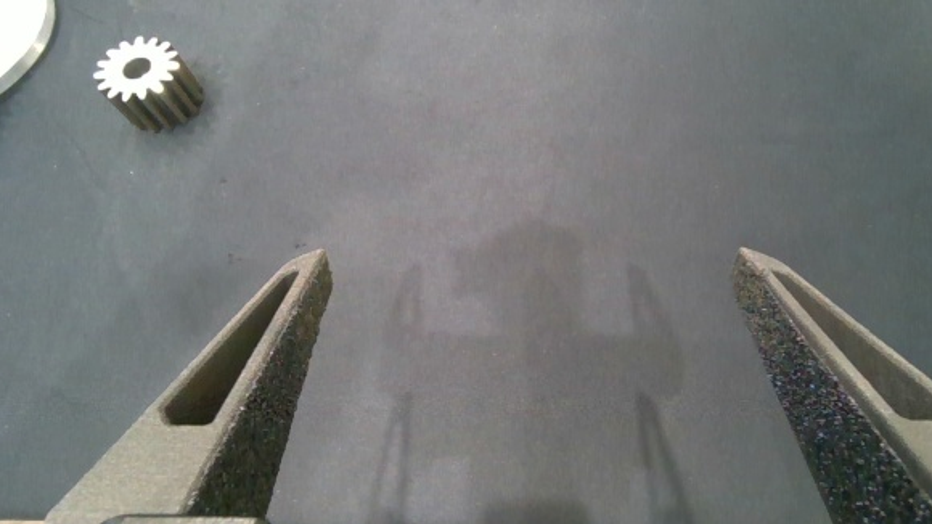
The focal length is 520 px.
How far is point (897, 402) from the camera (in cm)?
8.4
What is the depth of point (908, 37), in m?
0.29
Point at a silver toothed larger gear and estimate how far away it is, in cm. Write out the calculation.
Pixel: (148, 85)
Endpoints: (122, 112), (178, 55)
Size in pixels = √((178 - 122)² + (112 - 55)²) = 80 px
Real size ≈ 4.0 cm
Distance from the camera = focal length · real size / size in pixels = 520 · 4.0 / 80 = 26.0 cm
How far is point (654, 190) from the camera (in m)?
0.26
